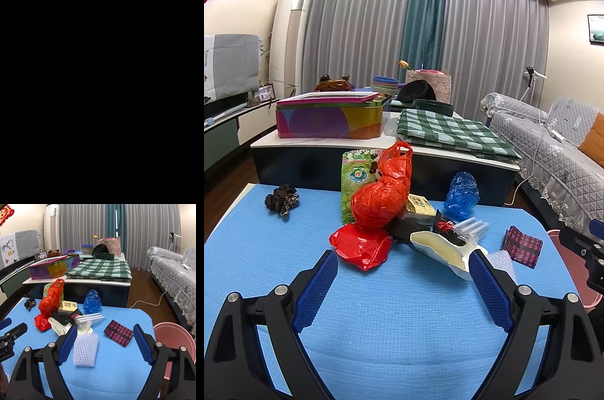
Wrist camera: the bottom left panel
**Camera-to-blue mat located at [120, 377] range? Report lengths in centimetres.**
15.3 cm

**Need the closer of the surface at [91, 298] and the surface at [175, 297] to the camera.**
The surface at [91, 298]

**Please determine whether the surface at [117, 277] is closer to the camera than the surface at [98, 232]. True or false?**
True

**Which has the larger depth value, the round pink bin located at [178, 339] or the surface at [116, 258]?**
The surface at [116, 258]

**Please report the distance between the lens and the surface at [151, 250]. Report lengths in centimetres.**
121.5 cm

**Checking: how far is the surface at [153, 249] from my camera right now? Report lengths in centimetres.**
117.2 cm

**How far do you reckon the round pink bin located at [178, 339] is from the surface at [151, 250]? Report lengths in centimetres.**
152.1 cm

